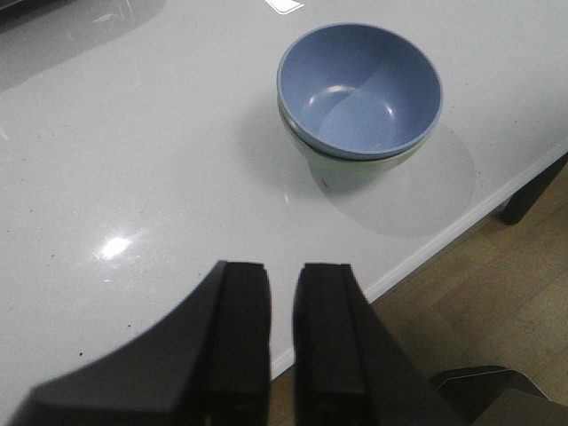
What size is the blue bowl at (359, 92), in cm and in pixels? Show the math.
True size: about 13.1 cm
Edges: (278, 91), (441, 91)
Size in pixels = 441 - 278 = 163 px
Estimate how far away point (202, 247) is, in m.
0.36
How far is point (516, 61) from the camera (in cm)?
45.1
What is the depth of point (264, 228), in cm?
36.8
